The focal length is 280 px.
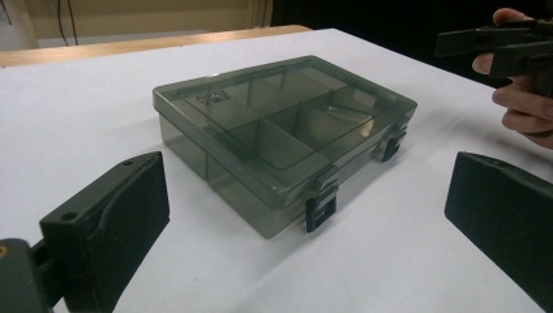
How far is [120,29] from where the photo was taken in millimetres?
1343

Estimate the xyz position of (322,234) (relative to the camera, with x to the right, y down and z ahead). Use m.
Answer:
(0.030, 0.051, 0.186)

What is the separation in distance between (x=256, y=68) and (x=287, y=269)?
0.621 ft

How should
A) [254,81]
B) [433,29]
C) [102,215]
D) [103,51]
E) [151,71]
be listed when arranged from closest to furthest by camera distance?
[102,215] → [254,81] → [151,71] → [103,51] → [433,29]

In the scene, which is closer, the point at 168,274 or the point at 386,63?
the point at 168,274

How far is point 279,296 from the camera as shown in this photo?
149mm

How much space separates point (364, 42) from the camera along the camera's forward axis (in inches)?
23.45

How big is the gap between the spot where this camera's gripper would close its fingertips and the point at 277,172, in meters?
0.048

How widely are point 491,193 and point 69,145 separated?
0.255m

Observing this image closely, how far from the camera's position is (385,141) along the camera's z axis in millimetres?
241

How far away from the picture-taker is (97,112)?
0.819 ft

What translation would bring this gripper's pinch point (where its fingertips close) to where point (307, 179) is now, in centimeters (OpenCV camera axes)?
(0.7, 1.1, 4.8)

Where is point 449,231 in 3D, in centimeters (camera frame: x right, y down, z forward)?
(12.7, 5.5, 20.7)

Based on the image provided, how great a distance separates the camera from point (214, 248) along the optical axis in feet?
0.540

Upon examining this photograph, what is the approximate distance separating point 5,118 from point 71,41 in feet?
4.338

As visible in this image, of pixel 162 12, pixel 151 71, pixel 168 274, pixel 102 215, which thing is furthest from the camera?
pixel 162 12

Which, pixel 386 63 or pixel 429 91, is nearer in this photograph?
pixel 429 91

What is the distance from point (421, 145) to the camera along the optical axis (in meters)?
0.300

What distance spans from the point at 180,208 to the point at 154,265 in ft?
0.136

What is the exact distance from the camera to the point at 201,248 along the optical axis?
163 millimetres

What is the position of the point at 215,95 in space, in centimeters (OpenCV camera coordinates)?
(-4.7, -4.7, 21.9)

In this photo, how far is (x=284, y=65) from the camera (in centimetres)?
30.0

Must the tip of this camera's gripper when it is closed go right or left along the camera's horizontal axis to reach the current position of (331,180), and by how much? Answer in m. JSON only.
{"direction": "right", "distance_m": 0.025}

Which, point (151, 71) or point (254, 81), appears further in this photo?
point (151, 71)

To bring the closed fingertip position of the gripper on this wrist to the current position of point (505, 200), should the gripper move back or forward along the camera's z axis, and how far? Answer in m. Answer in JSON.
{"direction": "back", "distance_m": 0.035}

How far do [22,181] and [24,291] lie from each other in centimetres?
18.3

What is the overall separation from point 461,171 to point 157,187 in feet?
0.310
